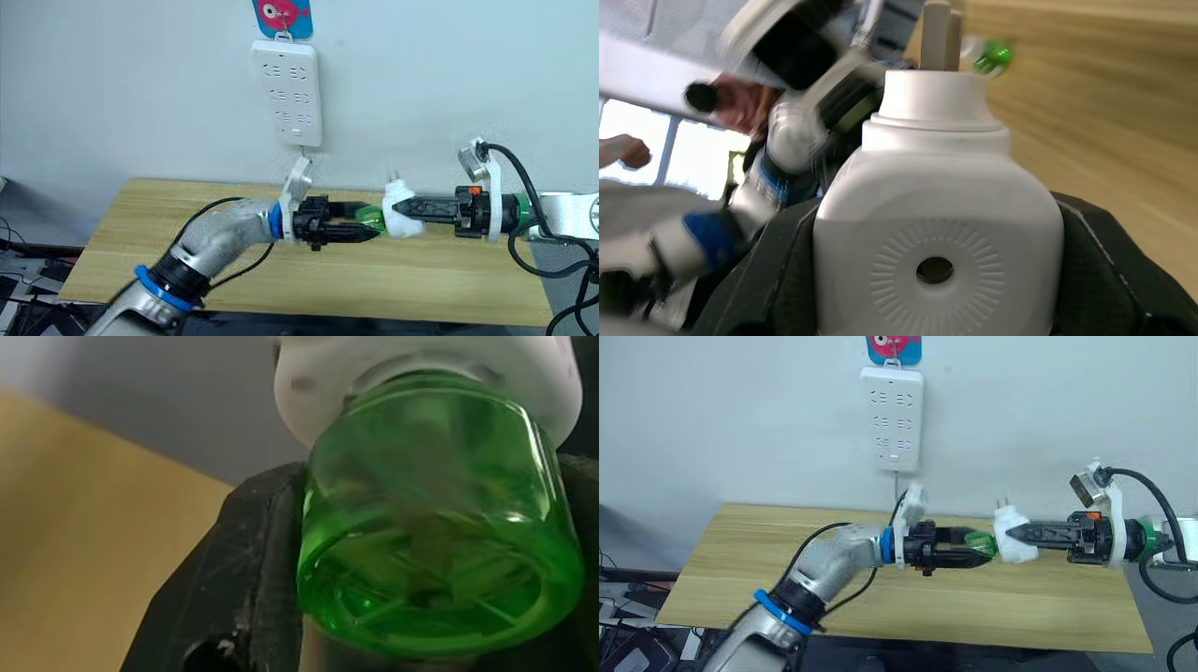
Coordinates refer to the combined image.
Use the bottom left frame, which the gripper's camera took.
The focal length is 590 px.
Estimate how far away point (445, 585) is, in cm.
8.8
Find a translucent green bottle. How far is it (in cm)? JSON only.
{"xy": [431, 531], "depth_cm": 7.9}
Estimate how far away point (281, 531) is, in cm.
8.2
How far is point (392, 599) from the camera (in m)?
0.09
